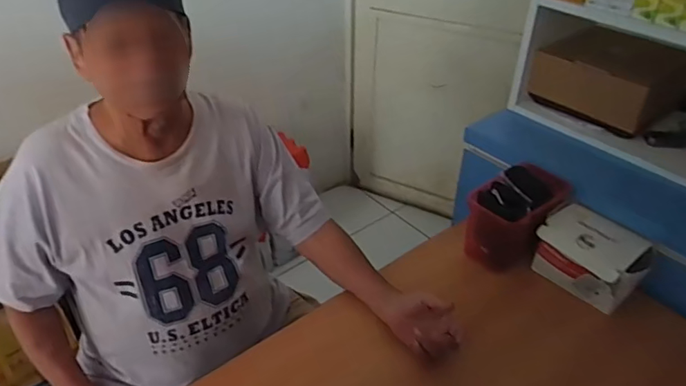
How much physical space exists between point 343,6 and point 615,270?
56.99 inches

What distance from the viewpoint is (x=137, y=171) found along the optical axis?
0.807 meters

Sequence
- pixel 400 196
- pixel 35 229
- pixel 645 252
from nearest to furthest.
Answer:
pixel 35 229 → pixel 645 252 → pixel 400 196

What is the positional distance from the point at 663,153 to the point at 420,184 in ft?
4.409

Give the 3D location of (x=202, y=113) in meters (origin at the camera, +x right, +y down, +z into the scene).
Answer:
(-0.246, -0.139, 0.892)

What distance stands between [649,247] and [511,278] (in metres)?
0.249

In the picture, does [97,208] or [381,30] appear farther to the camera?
[381,30]

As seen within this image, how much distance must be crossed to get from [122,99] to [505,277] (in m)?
0.770

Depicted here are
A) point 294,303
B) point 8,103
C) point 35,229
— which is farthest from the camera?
point 8,103

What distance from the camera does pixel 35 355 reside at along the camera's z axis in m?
0.895

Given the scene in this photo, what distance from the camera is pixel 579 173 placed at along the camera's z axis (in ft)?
3.906

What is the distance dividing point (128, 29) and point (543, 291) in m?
0.858

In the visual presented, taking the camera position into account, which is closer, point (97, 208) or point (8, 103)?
point (97, 208)

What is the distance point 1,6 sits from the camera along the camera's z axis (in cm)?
124.1

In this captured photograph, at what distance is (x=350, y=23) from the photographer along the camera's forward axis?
1974 mm

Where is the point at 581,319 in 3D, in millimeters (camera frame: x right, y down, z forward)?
(459, 244, 976)

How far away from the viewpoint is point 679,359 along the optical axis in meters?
0.902

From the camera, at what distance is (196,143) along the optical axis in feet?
2.840

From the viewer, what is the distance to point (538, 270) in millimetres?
993

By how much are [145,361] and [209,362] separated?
0.111 m

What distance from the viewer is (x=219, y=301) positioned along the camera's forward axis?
91.2 centimetres

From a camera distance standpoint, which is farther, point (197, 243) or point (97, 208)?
point (197, 243)

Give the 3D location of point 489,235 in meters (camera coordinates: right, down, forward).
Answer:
(0.280, 0.081, 0.971)
